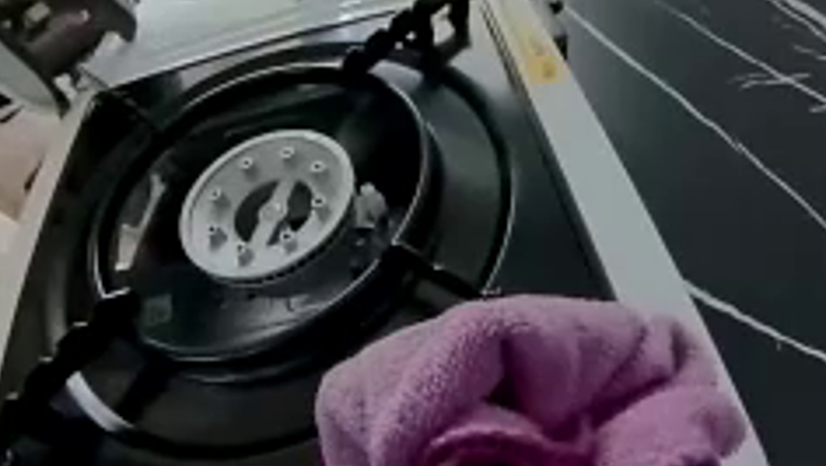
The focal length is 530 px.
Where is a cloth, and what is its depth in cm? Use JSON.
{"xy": [505, 453], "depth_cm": 8.4}
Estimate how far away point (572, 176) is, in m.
0.177
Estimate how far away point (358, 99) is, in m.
0.209
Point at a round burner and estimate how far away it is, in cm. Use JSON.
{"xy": [267, 201], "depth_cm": 19.3}
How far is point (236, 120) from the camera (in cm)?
21.3
